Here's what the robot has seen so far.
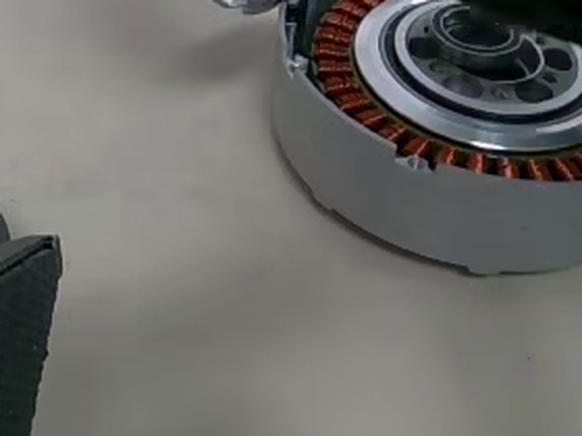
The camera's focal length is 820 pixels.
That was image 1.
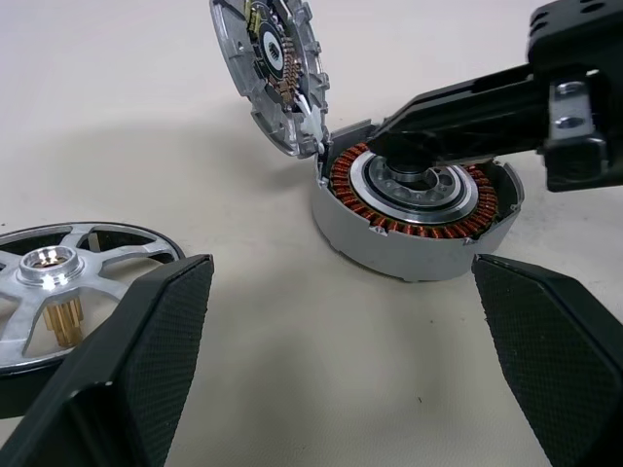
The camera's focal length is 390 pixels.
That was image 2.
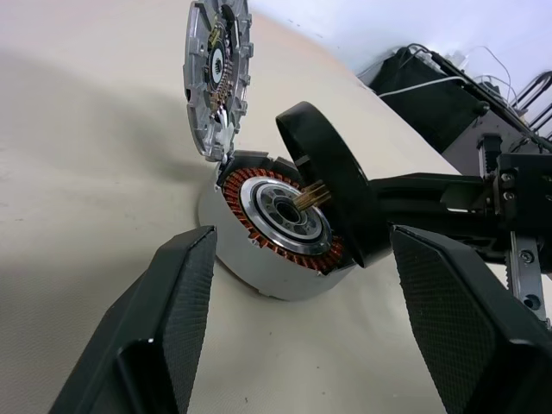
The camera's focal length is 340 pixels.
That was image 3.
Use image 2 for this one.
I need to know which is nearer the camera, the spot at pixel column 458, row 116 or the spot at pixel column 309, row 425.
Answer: spot at pixel column 309, row 425
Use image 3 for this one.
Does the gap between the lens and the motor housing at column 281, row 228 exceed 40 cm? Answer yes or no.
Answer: no
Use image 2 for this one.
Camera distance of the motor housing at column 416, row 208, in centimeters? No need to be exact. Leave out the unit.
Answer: 16
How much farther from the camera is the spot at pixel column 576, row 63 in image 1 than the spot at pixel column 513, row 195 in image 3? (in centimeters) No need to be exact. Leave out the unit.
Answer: 4
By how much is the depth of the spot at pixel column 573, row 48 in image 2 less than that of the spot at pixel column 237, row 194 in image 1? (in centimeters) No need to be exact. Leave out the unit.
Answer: 7
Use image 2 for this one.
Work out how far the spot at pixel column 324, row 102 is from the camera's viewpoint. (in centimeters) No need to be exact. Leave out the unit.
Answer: 19
